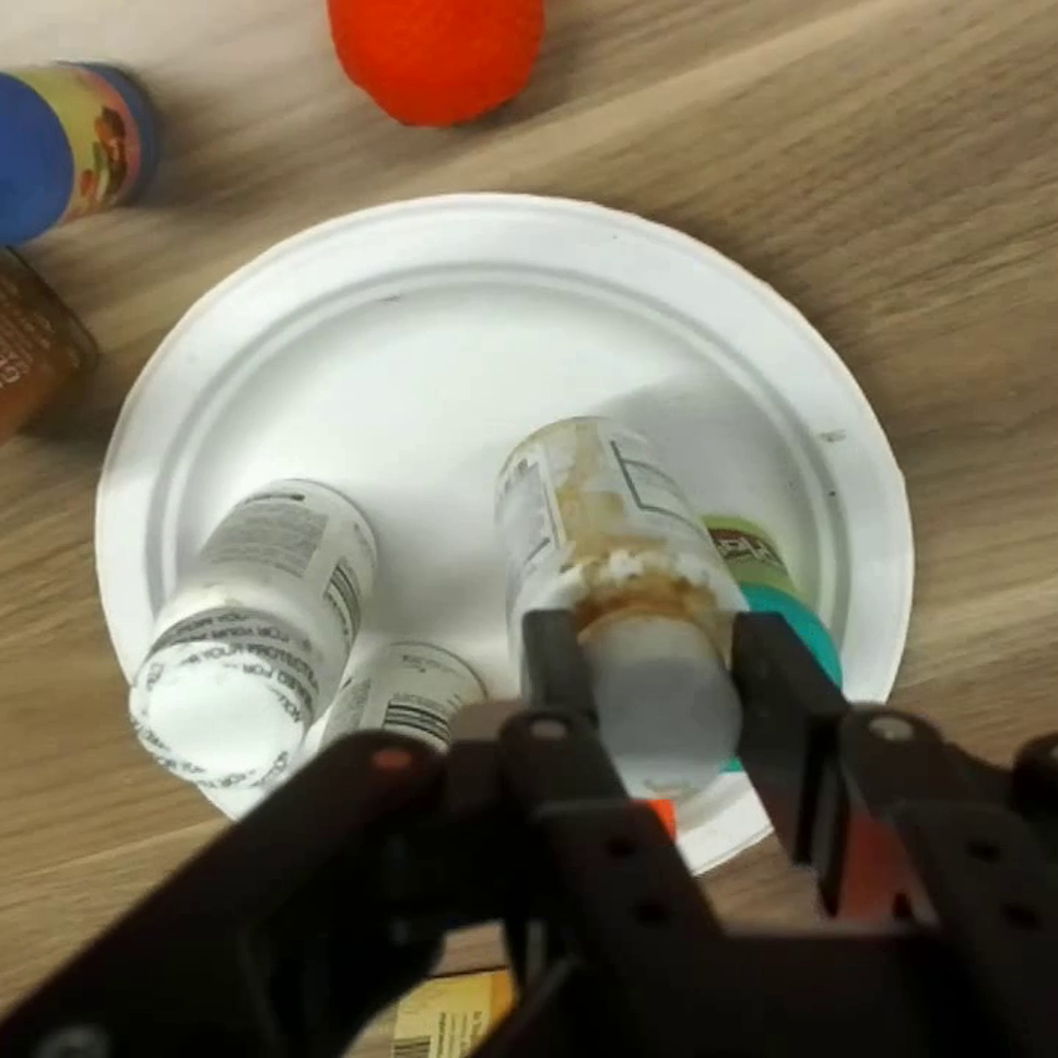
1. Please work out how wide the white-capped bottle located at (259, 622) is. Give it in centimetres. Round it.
4 centimetres.
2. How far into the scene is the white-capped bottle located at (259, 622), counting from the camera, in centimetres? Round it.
24 centimetres.
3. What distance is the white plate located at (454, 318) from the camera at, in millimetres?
272 millimetres.
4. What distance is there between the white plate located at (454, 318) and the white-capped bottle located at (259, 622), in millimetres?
92 millimetres.
